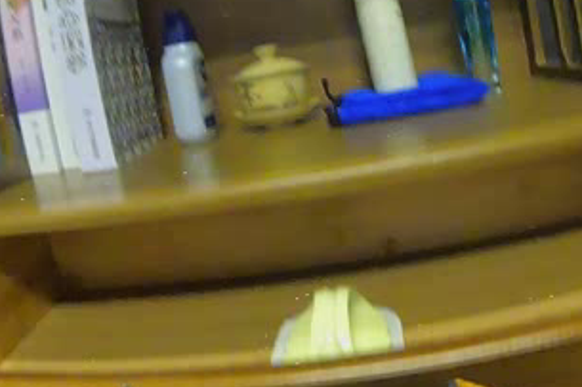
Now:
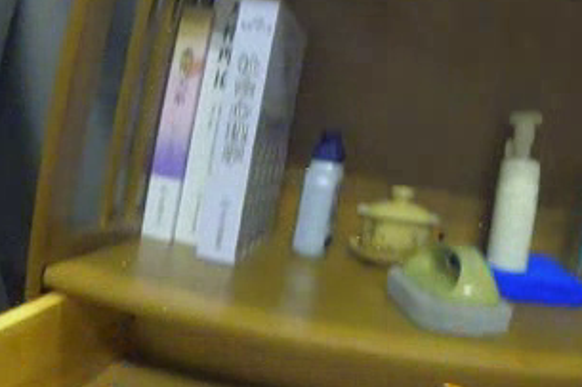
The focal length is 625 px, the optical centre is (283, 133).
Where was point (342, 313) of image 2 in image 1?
[246, 172]
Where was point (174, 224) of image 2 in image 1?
[57, 152]
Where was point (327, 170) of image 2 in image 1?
[182, 51]
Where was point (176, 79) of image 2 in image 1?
[7, 17]
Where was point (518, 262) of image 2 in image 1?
[405, 80]
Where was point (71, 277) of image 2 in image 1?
out of view
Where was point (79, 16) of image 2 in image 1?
out of view
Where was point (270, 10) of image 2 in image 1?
out of view
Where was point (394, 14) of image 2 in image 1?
out of view
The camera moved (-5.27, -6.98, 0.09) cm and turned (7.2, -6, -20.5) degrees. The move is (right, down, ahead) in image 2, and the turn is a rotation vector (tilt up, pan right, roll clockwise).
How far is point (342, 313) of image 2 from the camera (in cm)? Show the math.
Match in image 1: (246, 172)
Lens distortion: too large to triangulate
Depth by eye ≈ 42.6 cm
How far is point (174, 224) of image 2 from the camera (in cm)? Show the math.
Match in image 1: (57, 152)
Lens distortion: too large to triangulate
Depth by eye ≈ 55.6 cm
